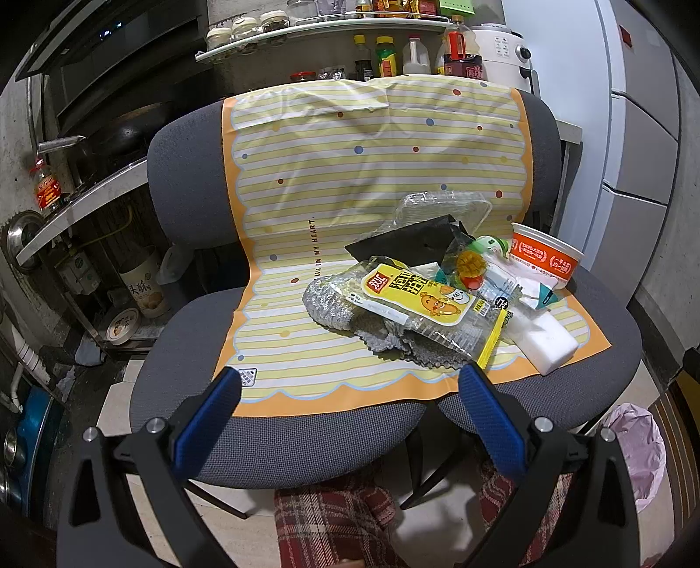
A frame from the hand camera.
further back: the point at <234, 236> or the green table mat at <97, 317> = Not in frame
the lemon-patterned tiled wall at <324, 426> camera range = Lemon-patterned tiled wall not found
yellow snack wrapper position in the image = <411, 297>
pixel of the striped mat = <306, 209>
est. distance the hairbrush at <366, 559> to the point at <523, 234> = No hairbrush in view
